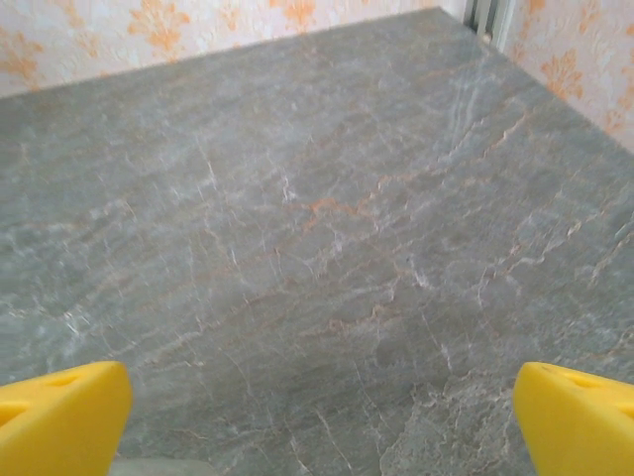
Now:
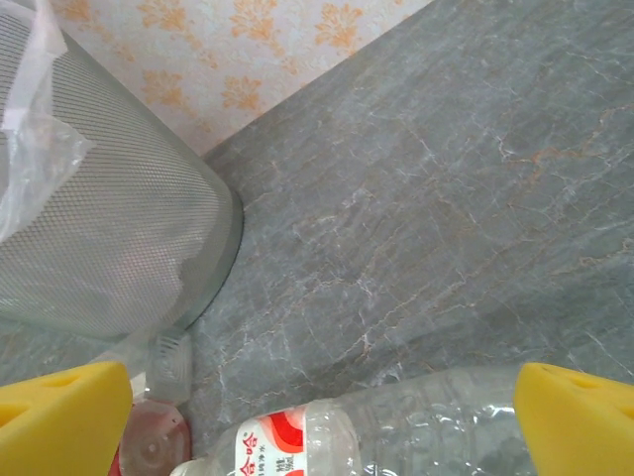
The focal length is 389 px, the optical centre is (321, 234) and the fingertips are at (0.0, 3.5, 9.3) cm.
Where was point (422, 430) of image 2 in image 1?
out of view
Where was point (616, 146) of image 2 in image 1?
[386, 211]
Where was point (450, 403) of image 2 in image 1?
out of view
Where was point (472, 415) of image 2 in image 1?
out of view
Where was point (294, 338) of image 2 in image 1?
out of view
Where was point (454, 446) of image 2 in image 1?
out of view
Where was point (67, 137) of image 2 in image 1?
out of view
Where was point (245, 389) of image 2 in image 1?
out of view
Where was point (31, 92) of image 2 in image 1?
out of view
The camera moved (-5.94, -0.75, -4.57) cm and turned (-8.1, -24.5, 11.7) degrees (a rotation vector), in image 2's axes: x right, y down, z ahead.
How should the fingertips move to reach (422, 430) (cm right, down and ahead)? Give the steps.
Match in image 1: out of view, so can't triangulate
Estimated depth ≈ 18.8 cm
Right of the camera ≈ 5.0 cm
Down from the camera ≈ 9.6 cm
From the fingertips = (right, down, depth) - fingertips = (5.0, 9.6, 18.8) - (0.0, 3.5, 9.3) = (5.0, 6.1, 9.5) cm
Between the fingers? no
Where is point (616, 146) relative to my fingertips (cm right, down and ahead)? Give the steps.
Match in image 1: (386, 211)
Lens distortion: too large to triangulate
Estimated depth ≈ 24.1 cm
Right of the camera ≈ 18.6 cm
Down from the camera ≈ -5.6 cm
From the fingertips = (right, down, depth) - fingertips = (18.6, -5.6, 24.1) - (0.0, 3.5, 9.3) = (18.6, -9.1, 14.8) cm
Between the fingers? no
